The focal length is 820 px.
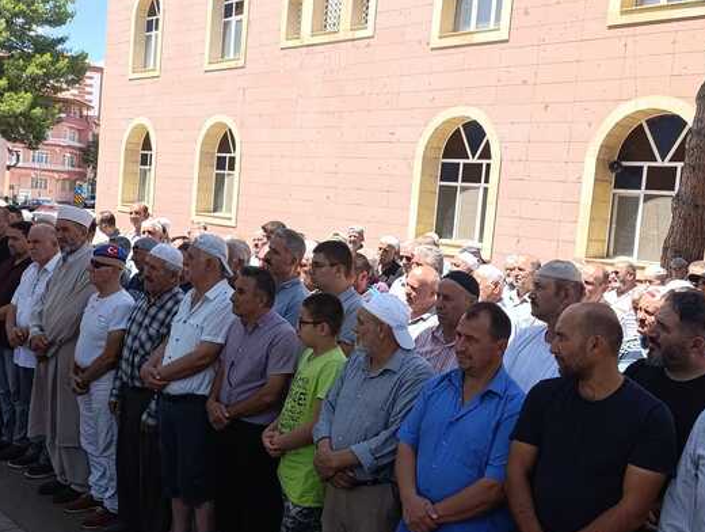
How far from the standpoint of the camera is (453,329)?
4285mm

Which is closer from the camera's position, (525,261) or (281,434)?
(281,434)

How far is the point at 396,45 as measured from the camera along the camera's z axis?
619 inches

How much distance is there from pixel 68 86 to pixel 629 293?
1467 inches

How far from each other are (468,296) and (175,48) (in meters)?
19.1

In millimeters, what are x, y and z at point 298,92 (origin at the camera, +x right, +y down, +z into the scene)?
(-1175, -3780, 17895)

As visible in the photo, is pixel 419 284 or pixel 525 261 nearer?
pixel 419 284

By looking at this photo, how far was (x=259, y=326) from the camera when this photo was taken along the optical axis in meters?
4.38

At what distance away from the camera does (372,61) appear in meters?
16.2

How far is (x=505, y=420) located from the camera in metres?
3.19

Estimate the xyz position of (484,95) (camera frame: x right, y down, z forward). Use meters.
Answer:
(2.27, -2.92, 14.12)

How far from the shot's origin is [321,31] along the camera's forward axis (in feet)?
57.8

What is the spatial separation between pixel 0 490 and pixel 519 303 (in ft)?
13.4

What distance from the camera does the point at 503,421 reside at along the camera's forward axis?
10.5ft

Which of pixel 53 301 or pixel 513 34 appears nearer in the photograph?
pixel 53 301

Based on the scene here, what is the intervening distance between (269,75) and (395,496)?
16.3 metres

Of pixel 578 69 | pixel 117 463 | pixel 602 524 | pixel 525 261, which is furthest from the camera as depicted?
pixel 578 69

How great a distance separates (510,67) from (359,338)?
11095 millimetres

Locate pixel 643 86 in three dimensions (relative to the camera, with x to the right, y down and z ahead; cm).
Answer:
(424, -262, 1202)

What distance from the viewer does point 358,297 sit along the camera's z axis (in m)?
5.02

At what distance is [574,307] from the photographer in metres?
2.98

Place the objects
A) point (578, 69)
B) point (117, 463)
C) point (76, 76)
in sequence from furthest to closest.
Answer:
point (76, 76), point (578, 69), point (117, 463)

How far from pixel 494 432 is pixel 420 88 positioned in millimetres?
12677
